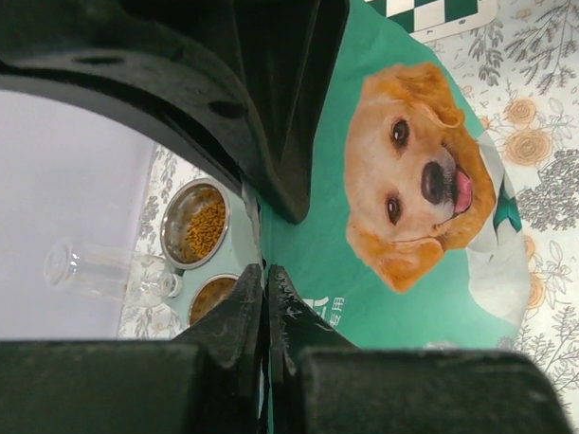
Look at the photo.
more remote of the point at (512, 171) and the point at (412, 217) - the point at (512, 171)
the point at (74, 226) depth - 64.5 centimetres
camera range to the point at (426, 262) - 21.9 centimetres
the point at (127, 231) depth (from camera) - 72.8 centimetres
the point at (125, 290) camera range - 51.2 centimetres
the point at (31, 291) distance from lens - 58.4 centimetres
